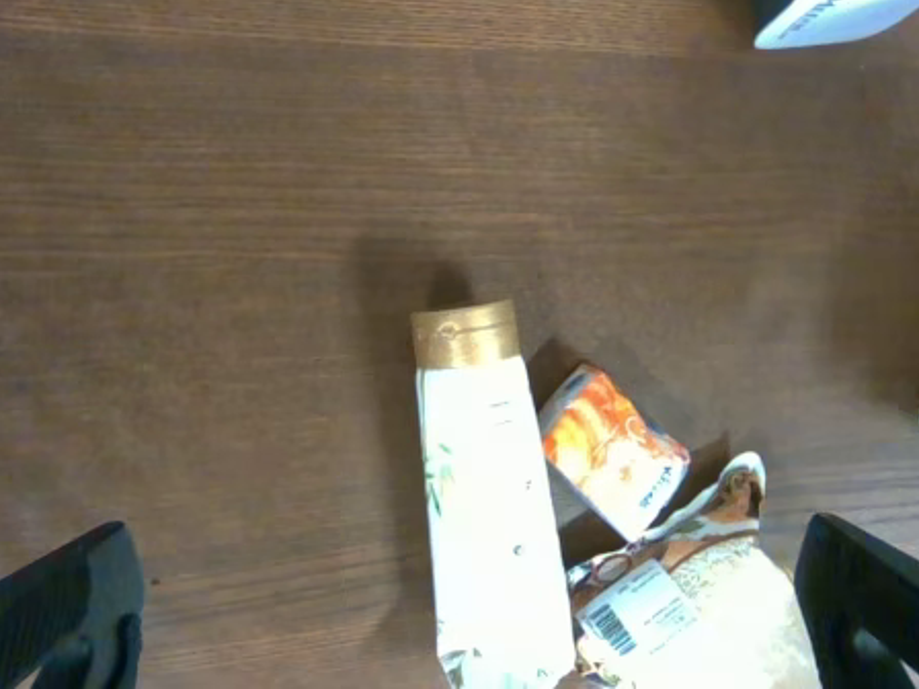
[request] On which side of the small orange packet do the gripper's jaws appear in the photo, left or right?
[reply] Left
[request] As the camera sees it, how much left or right, up or down, and forward or back does the small orange packet at 624,464 need to travel to get to the barcode at 606,624? Give it in cm.
[reply] 1 cm left, 8 cm down and 0 cm back
[request] Is the small orange packet on the right-hand or left-hand side of the gold cap at 464,337 in this picture?
[reply] Right
[request] To get to the barcode, does the gold cap at 464,337 need to travel up or down in the frame?
[reply] Down
